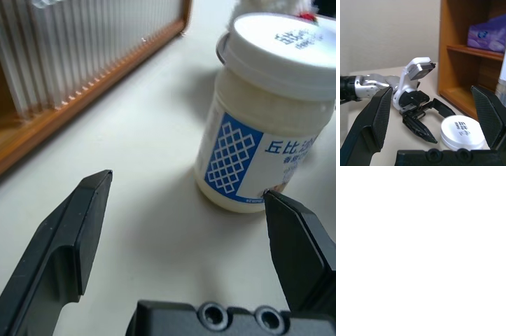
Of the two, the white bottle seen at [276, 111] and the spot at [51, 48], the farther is the spot at [51, 48].
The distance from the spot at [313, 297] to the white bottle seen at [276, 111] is 7.5 centimetres.
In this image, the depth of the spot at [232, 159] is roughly 14.0 centimetres.
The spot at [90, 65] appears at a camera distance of 21.3 centimetres.
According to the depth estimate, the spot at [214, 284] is 13.4 centimetres from the camera.
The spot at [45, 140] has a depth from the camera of 19.7 centimetres.
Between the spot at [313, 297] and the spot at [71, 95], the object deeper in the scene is the spot at [71, 95].
